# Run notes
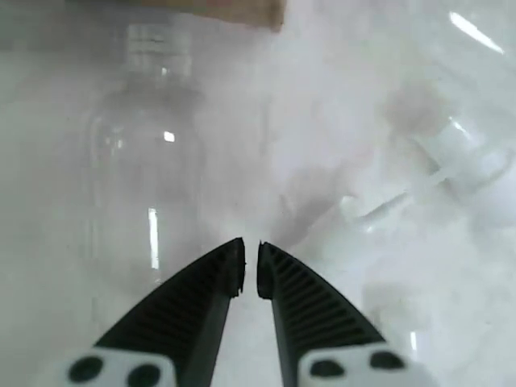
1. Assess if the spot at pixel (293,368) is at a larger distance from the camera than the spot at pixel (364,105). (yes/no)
no
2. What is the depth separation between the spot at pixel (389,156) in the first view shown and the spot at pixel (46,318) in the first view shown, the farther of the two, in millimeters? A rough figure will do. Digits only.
30
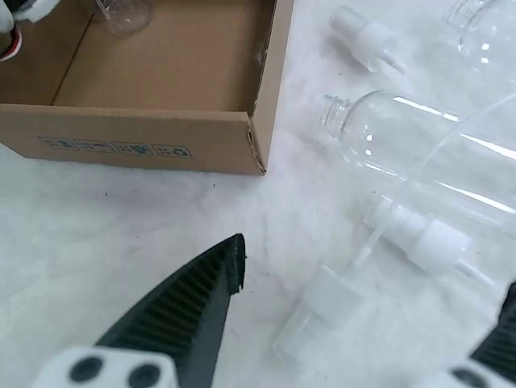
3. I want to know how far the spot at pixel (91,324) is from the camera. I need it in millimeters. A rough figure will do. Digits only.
177
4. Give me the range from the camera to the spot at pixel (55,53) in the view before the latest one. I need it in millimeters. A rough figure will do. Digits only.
122
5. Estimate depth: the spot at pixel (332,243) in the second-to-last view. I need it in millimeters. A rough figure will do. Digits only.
141
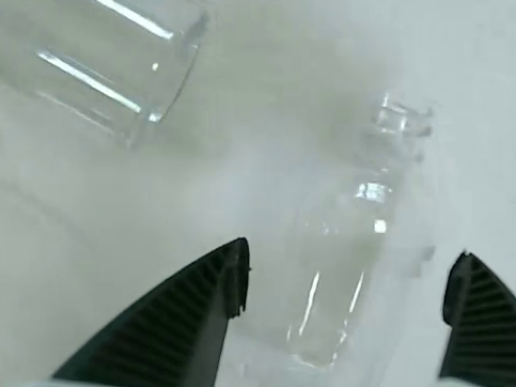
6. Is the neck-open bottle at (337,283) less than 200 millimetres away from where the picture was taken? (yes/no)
yes
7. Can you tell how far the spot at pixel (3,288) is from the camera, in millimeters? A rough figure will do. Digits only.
186
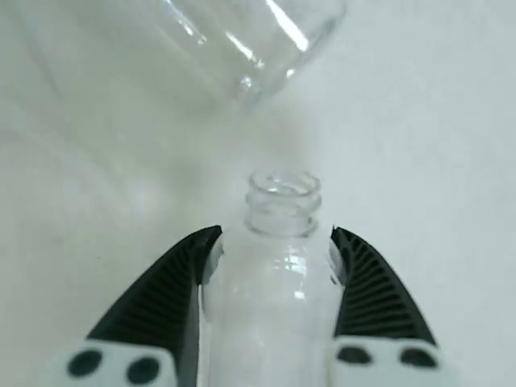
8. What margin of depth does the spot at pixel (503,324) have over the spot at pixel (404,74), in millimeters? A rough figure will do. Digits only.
47
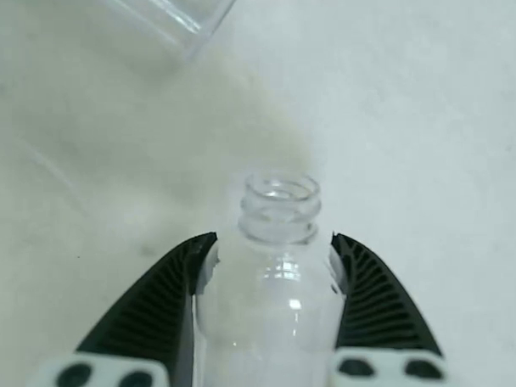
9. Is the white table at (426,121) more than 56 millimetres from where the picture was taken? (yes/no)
yes
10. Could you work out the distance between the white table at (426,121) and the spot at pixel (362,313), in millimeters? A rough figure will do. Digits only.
69
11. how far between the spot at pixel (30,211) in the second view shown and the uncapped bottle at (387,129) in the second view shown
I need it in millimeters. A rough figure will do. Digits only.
205
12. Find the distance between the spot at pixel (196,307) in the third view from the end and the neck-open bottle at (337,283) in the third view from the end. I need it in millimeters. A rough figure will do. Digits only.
69
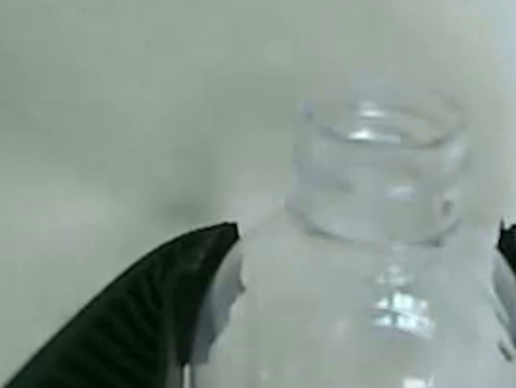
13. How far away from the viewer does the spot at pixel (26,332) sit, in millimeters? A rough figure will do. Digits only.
141
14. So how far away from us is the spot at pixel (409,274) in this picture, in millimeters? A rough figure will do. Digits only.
122
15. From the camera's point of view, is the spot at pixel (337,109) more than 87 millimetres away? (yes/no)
yes
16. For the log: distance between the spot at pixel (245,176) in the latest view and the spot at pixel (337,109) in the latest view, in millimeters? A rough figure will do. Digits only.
17
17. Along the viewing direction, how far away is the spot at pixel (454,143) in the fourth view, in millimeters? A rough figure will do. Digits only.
133
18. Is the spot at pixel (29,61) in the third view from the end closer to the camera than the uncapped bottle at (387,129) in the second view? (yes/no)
yes
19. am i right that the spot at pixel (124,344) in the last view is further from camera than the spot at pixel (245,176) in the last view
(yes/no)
no
